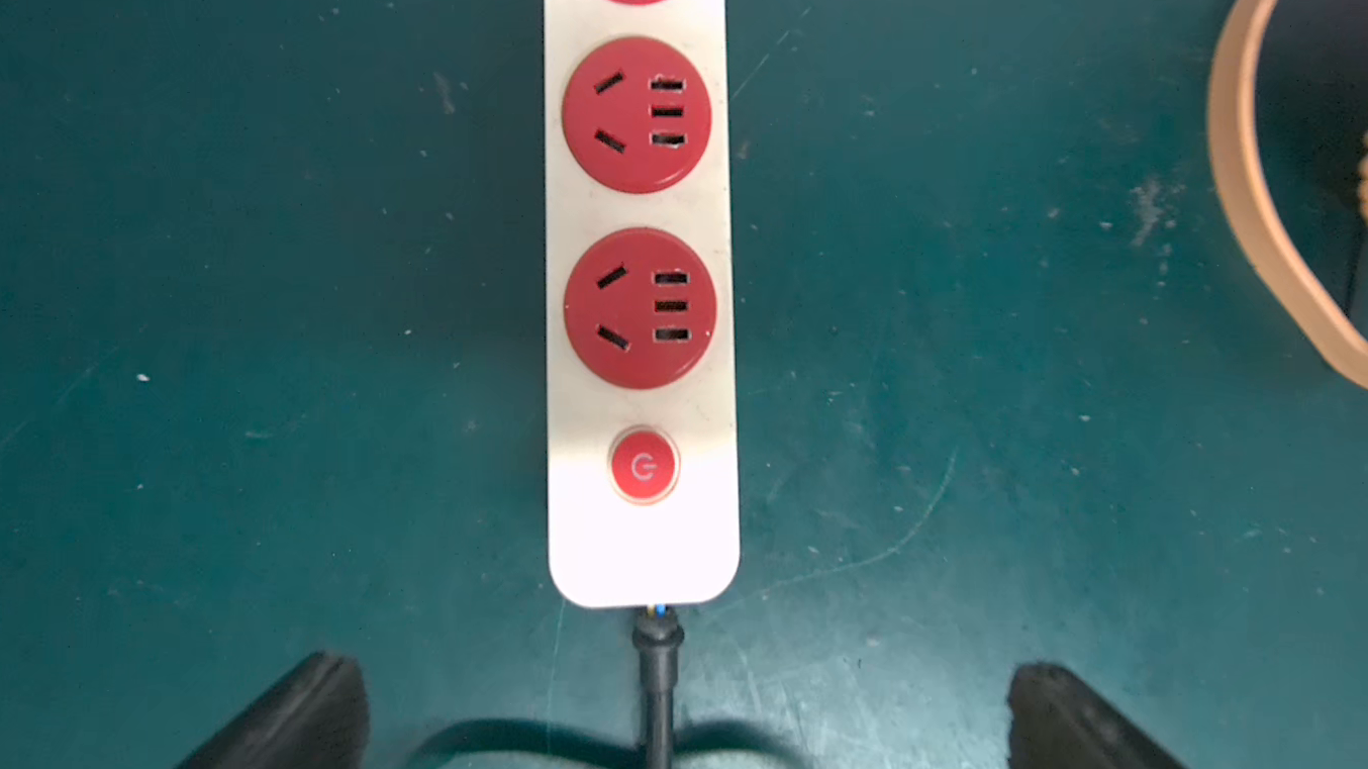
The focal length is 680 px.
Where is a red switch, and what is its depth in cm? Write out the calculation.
Location: (647, 456)
Endpoints: (637, 430), (651, 501)
Size in pixels = sqrt((651 - 637)**2 + (501 - 430)**2) = 72 px
Physical size ~ 1.6 cm
Depth = focal length * physical size / size in pixels = 680 * 1.6 / 72 = 15.1 cm
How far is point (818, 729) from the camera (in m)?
0.187
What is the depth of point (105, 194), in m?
0.180
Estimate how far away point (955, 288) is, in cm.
19.9
